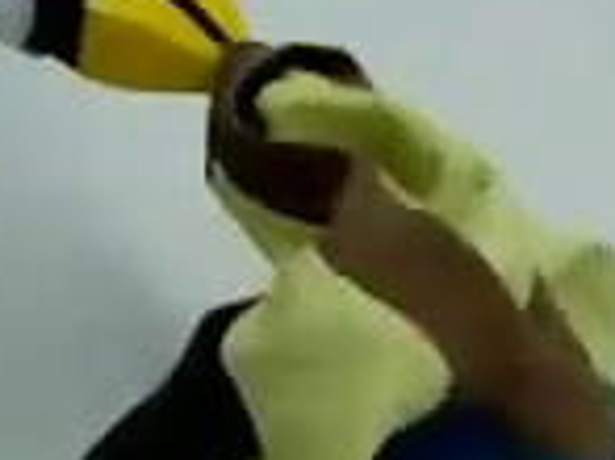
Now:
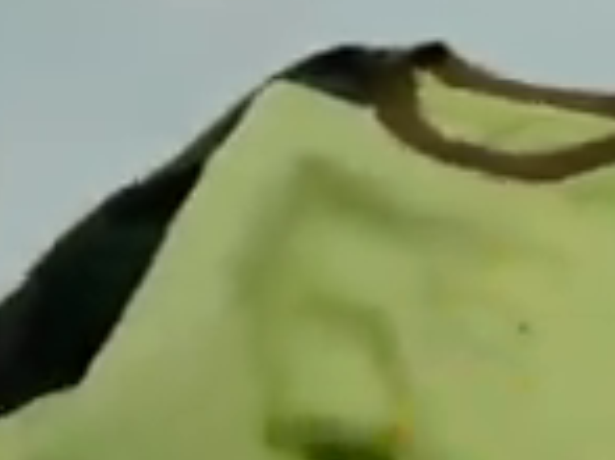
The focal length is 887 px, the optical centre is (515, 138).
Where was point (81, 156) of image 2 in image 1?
hidden
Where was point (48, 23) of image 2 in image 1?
out of view
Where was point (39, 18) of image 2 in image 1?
out of view
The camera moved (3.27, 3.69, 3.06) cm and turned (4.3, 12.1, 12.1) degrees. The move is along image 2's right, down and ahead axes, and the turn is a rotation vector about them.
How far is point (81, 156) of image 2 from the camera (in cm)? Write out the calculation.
Match in image 1: hidden, so can't triangulate
Depth ~ 37.6 cm
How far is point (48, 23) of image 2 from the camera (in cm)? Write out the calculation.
Match in image 1: out of view, so can't triangulate
Depth ~ 55.7 cm
